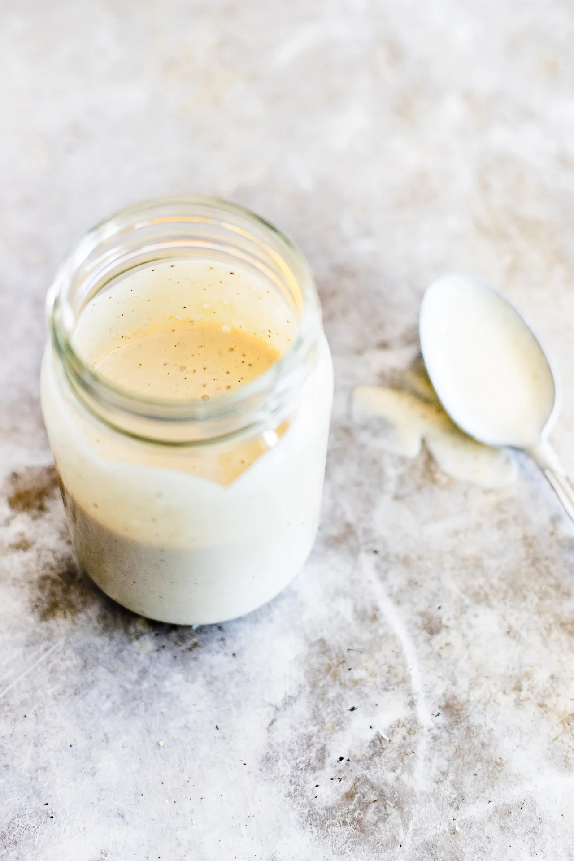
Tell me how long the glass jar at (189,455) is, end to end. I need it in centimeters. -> 11.5 cm
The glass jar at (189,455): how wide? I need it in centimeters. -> 7.7 cm
